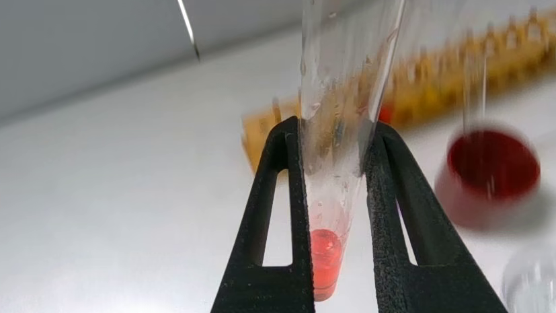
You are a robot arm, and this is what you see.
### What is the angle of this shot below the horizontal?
~58 degrees

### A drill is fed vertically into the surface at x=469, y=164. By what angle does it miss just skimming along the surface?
~24 degrees

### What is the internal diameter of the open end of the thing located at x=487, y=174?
~74 mm

